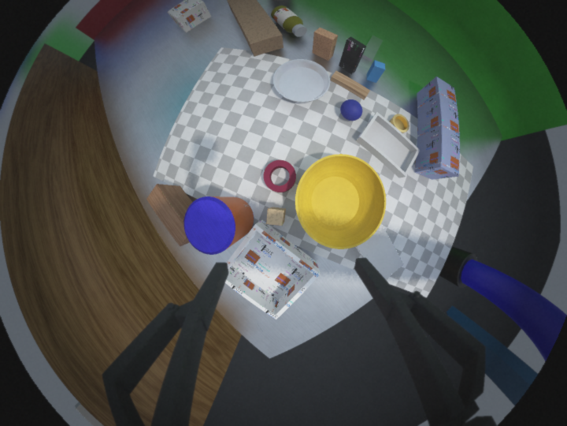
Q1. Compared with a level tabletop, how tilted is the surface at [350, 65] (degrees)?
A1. 90 deg.

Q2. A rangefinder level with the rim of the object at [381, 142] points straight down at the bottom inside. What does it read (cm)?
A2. 2 centimeters.

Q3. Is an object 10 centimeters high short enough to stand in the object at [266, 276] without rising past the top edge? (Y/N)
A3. N.

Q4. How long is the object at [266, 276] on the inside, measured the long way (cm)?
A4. 11 centimeters.

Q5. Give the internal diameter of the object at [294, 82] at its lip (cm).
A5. 10 centimeters.

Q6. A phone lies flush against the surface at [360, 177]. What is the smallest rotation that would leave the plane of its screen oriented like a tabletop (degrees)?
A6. 58 deg.

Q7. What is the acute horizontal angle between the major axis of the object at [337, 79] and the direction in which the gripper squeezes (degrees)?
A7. 33 deg.

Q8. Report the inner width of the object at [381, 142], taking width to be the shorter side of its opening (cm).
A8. 6 centimeters.

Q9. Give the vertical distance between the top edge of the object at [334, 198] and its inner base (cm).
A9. 5 centimeters.

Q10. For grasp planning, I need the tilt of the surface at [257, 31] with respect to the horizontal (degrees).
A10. 0 deg.

